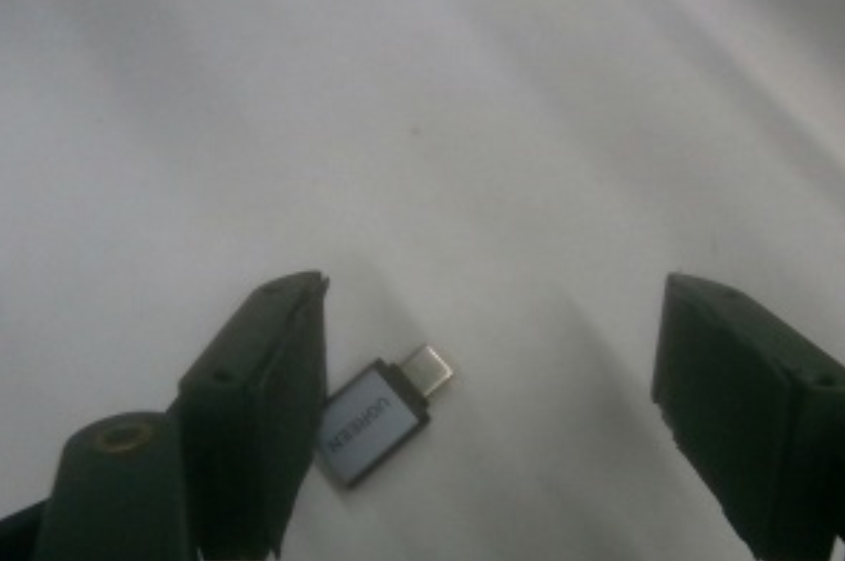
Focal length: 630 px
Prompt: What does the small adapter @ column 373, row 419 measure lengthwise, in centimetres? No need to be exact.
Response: 3

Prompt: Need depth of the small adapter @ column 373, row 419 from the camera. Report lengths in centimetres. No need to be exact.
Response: 11

